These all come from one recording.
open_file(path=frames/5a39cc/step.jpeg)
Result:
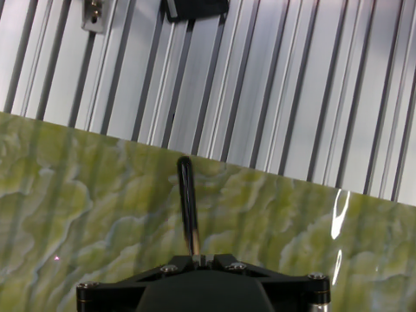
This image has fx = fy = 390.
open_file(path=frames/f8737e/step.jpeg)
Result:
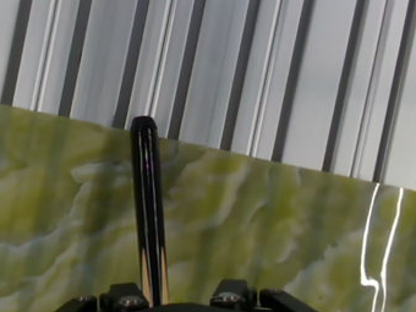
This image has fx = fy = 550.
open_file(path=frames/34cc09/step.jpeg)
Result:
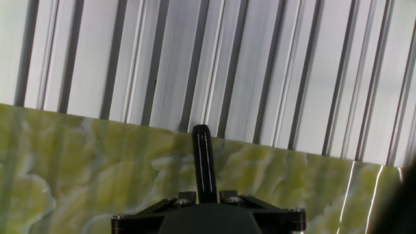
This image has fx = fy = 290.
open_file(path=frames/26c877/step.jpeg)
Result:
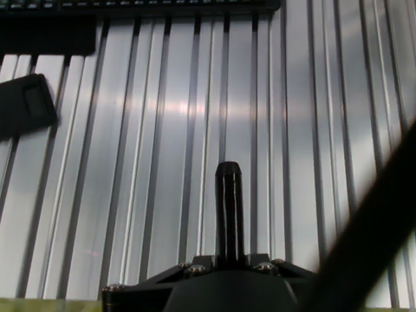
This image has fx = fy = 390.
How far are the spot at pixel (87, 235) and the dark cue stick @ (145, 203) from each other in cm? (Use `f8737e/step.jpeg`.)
roughly 5.2 centimetres
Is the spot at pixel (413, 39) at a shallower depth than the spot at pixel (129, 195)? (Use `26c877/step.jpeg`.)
no
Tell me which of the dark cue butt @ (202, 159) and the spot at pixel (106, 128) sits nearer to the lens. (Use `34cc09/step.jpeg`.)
the dark cue butt @ (202, 159)
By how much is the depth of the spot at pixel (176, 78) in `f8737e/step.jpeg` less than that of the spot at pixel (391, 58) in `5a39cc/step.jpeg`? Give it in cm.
14.5 centimetres
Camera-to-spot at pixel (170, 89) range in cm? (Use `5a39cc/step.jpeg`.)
roughly 51.8 centimetres
